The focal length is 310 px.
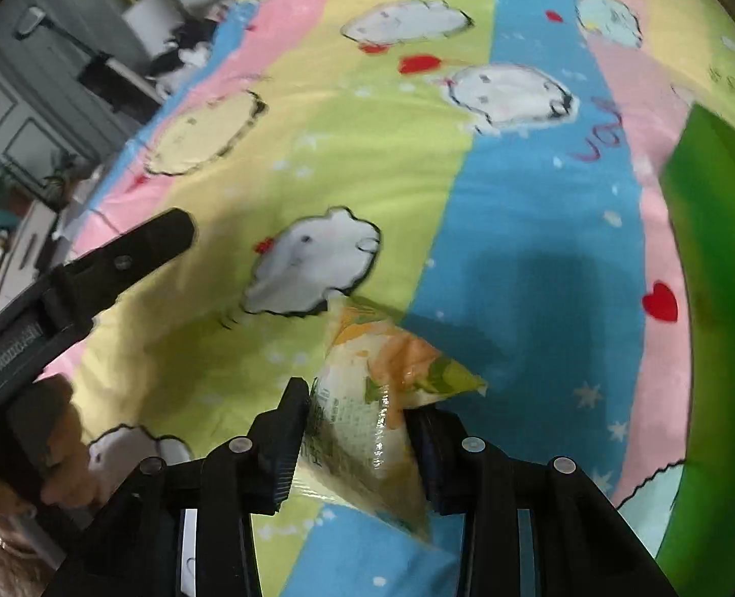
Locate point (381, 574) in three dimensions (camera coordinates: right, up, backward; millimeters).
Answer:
(7, -115, -93)

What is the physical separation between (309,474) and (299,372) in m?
0.054

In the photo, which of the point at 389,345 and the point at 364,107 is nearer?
the point at 389,345

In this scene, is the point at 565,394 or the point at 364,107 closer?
the point at 565,394

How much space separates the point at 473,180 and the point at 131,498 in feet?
0.651

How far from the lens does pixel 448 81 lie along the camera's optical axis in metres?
0.206

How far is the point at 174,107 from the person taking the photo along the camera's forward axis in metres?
0.304

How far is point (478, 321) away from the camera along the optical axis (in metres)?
0.132

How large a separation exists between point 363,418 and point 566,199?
0.510 ft

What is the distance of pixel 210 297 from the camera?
0.572 ft

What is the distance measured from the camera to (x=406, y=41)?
0.250 meters

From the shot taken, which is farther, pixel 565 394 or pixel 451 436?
pixel 565 394

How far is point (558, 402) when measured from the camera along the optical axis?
10.9 cm

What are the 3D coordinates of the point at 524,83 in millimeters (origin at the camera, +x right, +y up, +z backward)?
(131, 178, -189)

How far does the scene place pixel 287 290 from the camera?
163 millimetres

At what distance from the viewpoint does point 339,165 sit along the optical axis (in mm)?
190

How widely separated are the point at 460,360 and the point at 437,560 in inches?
3.45

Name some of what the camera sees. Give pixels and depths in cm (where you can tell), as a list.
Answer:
- yellow-green snack packet (377,405): 9.2 cm
- green box (712,313)
- cartoon bedsheet (413,171): 17.3 cm
